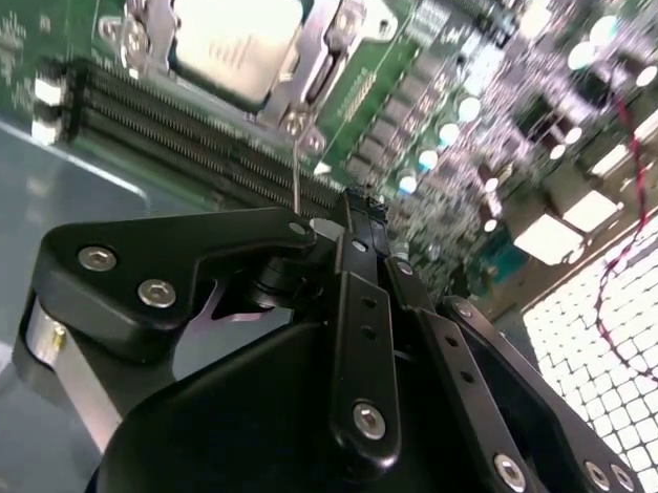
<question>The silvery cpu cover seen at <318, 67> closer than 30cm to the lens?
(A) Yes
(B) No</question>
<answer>A</answer>
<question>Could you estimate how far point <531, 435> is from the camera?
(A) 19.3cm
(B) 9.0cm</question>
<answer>B</answer>
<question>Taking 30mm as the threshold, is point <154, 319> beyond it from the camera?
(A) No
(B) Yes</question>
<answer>B</answer>
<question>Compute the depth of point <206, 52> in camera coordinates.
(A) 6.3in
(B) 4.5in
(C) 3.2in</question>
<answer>A</answer>
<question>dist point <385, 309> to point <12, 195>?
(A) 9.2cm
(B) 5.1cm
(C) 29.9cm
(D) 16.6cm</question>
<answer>D</answer>
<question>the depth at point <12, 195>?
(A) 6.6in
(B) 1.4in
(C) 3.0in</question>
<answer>A</answer>
